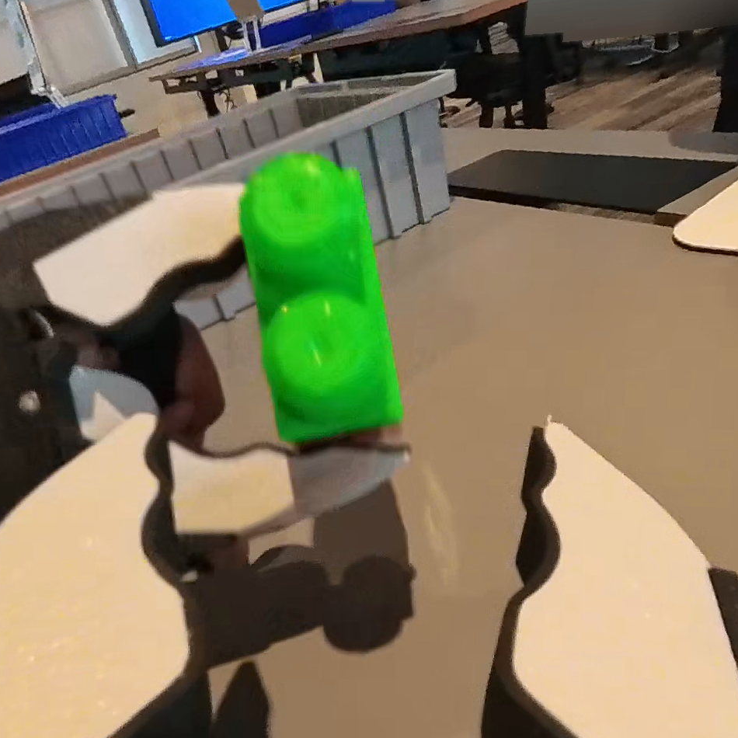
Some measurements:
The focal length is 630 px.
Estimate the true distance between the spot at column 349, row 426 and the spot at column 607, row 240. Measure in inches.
About 13.4 in apart.

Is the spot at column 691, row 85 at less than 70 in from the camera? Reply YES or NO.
NO

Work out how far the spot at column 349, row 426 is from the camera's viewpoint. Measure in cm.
15.2 cm, roughly.

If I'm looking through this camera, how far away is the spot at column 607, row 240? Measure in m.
The depth is 0.437 m.

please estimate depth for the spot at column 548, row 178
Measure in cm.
The depth is 57.9 cm.

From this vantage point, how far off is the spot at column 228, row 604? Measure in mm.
Approximately 232 mm.

